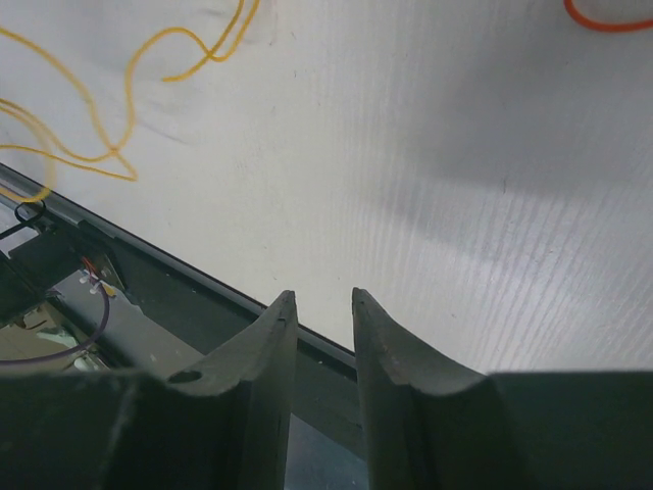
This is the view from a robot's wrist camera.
distance between point (331,363) and point (319,319) (inches): 2.1
point (529,342) camera depth (inches): 7.7
point (148,54) camera depth (inches): 9.1
